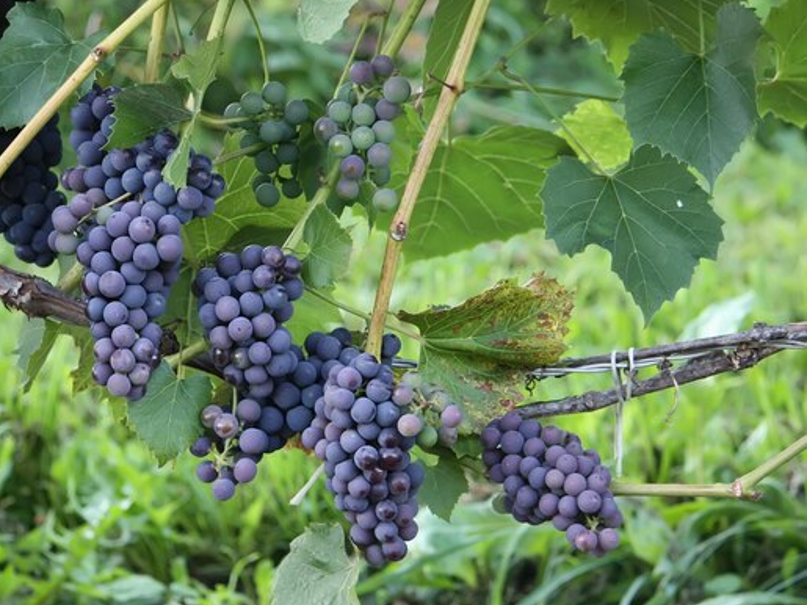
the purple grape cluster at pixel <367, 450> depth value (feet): 4
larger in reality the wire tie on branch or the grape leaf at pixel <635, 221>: grape leaf
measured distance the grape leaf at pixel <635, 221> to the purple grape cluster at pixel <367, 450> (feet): 1
